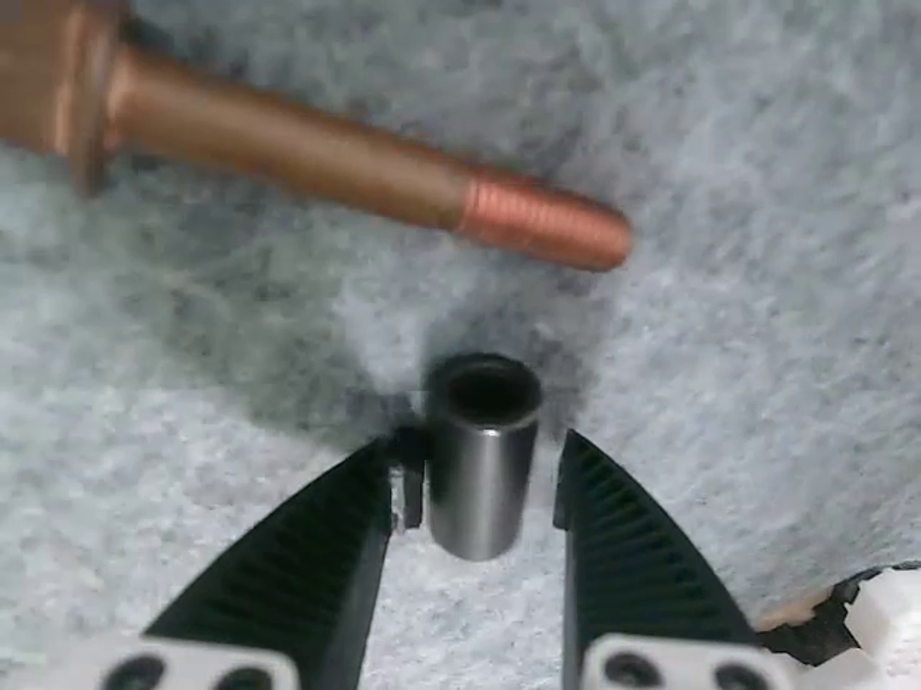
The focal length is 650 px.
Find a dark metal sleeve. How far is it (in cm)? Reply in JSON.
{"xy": [484, 460], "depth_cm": 9.8}
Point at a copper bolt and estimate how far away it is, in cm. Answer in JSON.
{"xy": [317, 153], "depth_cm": 7.6}
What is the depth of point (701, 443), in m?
0.141
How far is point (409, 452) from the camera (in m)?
0.113
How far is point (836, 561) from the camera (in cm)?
18.8
